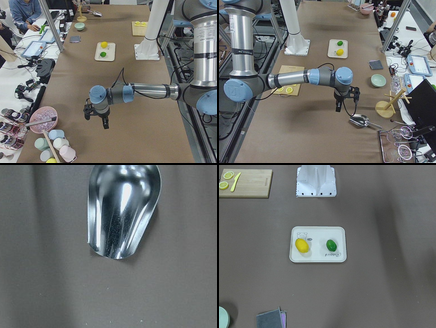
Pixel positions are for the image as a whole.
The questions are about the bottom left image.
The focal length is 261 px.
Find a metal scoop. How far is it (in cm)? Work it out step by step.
Location: (122, 203)
Edges: (88, 199), (157, 203)
Span in pixels = √((157 − 88)² + (203 − 199)²) = 69 px
Real span ≈ 9.6 cm
Distance = focal length × real span ÷ span in pixels = 261 × 9.6 ÷ 69 = 36.3 cm
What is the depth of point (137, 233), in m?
0.370
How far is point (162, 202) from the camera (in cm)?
38.4
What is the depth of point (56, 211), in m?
0.386
